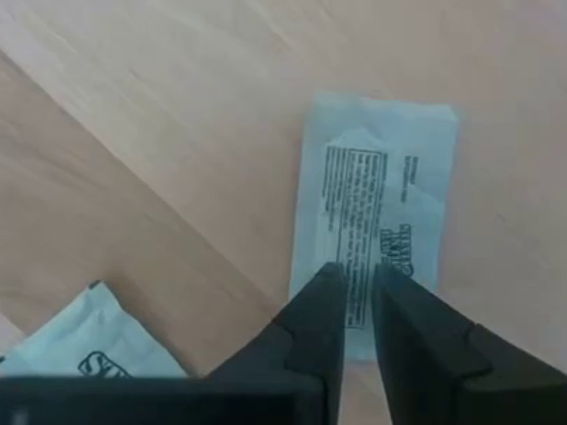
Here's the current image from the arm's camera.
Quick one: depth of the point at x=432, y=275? About 0.106 meters.
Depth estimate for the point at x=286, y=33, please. About 0.101 meters.
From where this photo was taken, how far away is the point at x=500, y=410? About 0.049 meters.
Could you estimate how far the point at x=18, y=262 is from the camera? About 0.110 meters.
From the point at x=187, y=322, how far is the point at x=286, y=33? About 0.071 meters.
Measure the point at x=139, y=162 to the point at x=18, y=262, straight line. About 0.038 meters.
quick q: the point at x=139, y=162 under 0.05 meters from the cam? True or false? False.
